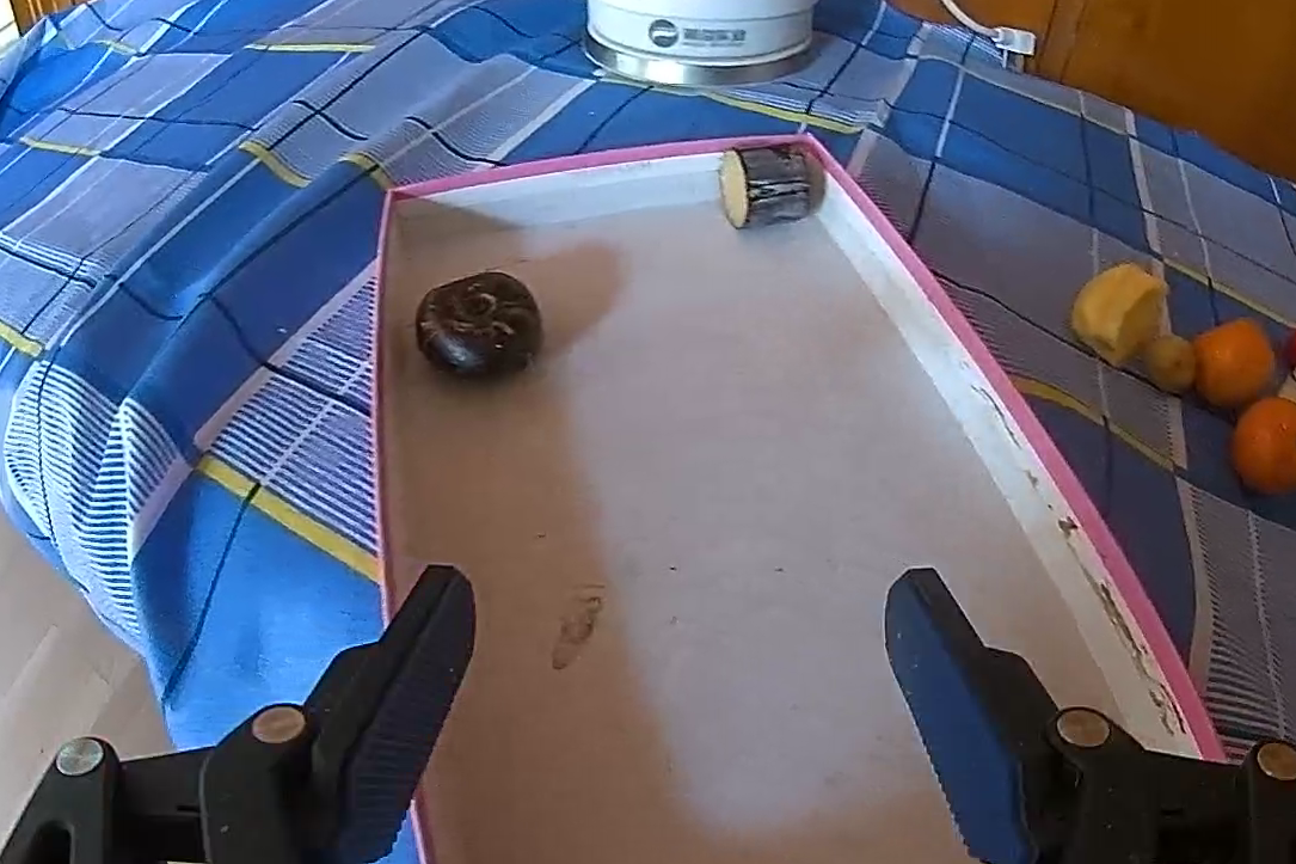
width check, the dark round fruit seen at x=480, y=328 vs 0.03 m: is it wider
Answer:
yes
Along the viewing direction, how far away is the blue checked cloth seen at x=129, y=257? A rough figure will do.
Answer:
roughly 0.28 m
